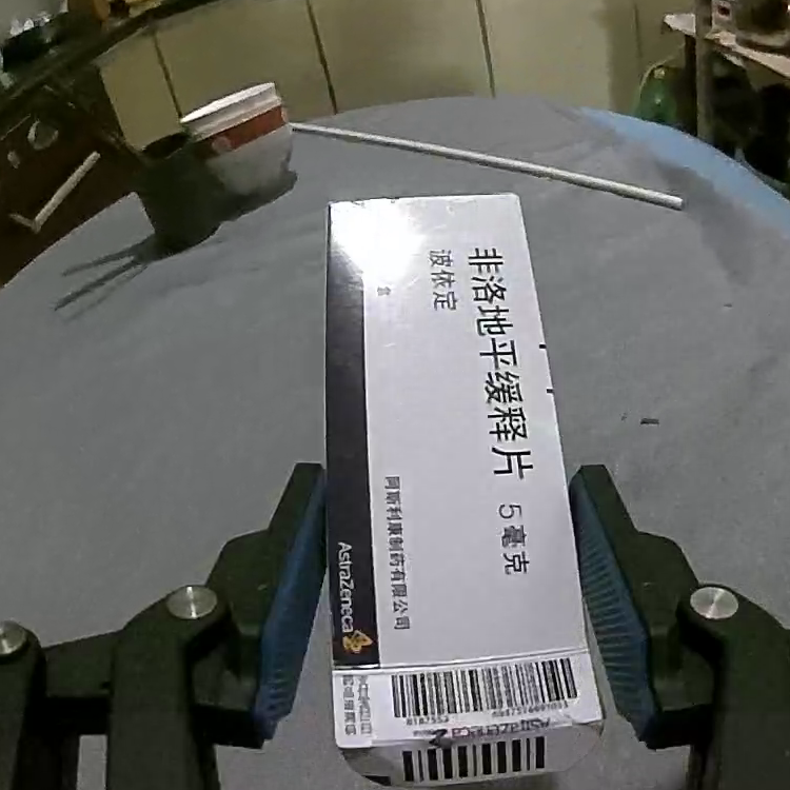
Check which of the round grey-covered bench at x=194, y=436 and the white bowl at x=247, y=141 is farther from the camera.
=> white bowl
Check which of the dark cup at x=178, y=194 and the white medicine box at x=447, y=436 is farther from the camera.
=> dark cup
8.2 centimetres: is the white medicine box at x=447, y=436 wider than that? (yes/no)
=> no
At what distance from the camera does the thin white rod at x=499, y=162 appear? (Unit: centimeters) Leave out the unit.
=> 64.6
